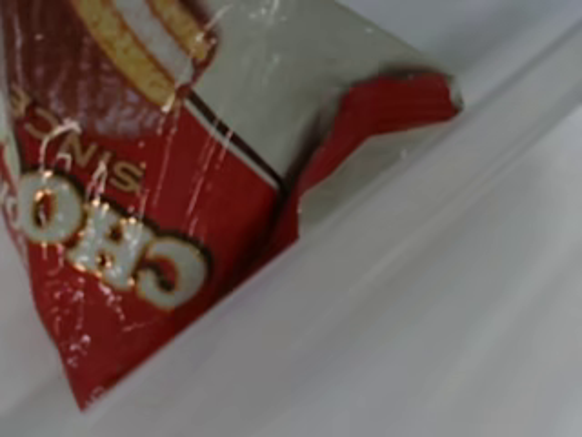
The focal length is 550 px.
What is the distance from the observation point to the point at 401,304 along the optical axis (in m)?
0.276

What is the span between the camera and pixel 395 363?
0.862 ft

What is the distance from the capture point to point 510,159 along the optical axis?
1.058 ft

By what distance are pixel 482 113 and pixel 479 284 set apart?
0.366 ft

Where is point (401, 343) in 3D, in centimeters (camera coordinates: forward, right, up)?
(26.7, 5.2, -6.0)

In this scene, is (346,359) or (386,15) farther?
(386,15)

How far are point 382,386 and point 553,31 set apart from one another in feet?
0.892

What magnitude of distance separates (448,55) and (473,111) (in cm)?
4.7

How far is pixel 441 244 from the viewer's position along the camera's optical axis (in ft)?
0.964

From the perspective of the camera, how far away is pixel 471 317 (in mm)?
277

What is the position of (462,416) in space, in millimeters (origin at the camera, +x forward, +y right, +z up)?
(255, 77, -90)

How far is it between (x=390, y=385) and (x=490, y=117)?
0.175m

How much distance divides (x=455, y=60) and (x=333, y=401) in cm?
22.8

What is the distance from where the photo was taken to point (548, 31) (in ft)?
1.232

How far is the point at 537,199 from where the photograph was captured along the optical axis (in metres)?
0.312

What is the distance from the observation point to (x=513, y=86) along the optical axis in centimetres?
34.9

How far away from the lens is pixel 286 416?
0.248 m

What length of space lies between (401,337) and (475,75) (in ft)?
0.595

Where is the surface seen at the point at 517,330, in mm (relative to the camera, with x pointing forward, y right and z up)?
(276, 111, -56)
